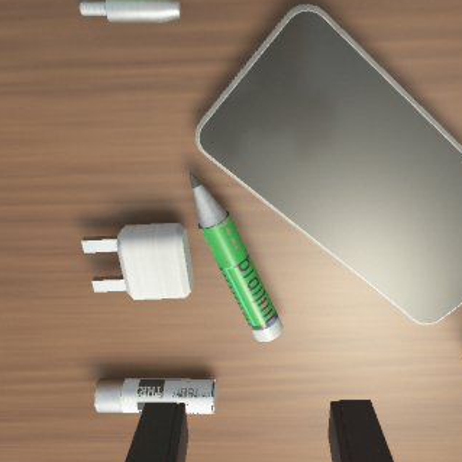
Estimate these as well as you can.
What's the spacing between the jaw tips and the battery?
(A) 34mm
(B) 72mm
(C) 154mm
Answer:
C
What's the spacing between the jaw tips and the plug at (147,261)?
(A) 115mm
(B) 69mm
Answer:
A
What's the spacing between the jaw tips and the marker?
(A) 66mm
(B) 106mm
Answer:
B
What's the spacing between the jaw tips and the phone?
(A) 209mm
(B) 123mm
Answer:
B
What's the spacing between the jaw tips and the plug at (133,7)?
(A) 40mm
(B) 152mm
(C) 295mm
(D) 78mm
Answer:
B
